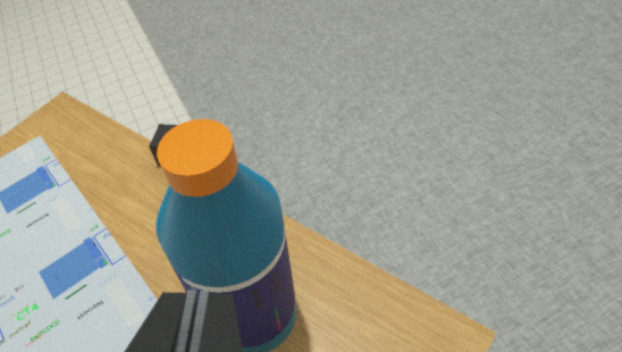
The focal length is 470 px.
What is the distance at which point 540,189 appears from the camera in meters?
1.183

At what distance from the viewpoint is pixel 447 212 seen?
1148 mm

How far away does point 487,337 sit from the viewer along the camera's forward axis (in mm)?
281

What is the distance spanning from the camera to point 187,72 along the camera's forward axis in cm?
155.4

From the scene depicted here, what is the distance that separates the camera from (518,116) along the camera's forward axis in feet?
4.396

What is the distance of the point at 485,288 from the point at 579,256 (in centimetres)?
21.4

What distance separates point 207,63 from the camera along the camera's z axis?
5.183 ft

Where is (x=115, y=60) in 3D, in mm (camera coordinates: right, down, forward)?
(-206, -121, 478)

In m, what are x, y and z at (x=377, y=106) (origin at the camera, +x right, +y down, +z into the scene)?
(0.181, -0.197, 1.395)

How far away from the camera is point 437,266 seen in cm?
105.9

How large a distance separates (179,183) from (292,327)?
0.147m

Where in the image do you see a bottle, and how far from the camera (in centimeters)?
(226, 232), 19.1 centimeters

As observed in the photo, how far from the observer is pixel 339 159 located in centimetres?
127.1
